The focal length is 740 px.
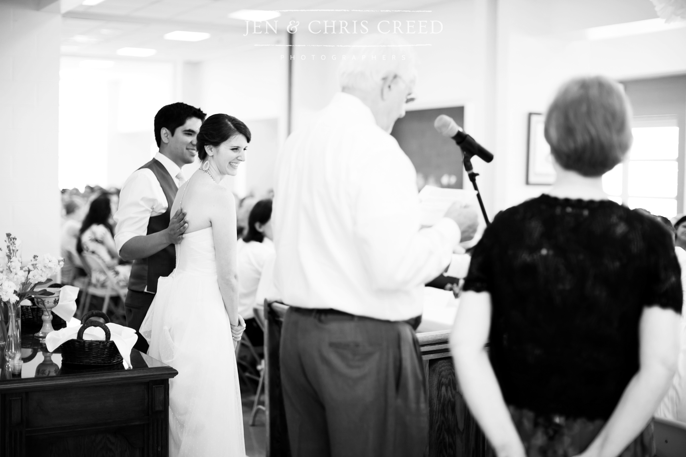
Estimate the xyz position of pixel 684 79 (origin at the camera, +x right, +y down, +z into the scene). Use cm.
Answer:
(278, -122, 602)

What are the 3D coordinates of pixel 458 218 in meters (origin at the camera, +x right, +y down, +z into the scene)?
(0.26, -0.02, 1.66)

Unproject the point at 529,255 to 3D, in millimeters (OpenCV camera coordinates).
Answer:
(340, 50, 1348)

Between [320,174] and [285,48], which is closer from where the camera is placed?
[320,174]

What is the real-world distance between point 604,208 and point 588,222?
0.14ft

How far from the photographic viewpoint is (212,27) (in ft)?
26.1

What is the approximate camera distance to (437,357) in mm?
2590

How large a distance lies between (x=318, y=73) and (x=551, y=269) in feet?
23.6

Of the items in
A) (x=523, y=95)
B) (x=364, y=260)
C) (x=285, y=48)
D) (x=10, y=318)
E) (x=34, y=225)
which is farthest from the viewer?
(x=285, y=48)

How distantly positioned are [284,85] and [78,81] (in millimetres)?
7684

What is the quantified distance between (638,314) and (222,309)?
1699mm

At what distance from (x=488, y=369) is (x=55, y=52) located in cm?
471

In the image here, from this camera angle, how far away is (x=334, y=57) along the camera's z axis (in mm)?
8211

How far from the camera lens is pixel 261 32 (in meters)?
8.12

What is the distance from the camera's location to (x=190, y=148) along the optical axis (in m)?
3.06

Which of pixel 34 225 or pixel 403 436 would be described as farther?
pixel 34 225

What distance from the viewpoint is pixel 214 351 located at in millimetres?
2664

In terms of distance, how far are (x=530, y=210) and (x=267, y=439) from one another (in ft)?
4.82

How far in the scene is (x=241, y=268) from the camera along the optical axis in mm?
4734

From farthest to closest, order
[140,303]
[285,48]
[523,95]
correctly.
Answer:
[285,48] > [523,95] > [140,303]

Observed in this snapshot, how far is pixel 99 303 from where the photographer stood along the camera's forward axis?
6949mm

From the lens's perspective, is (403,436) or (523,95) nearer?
(403,436)

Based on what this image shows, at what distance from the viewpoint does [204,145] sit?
2740 millimetres
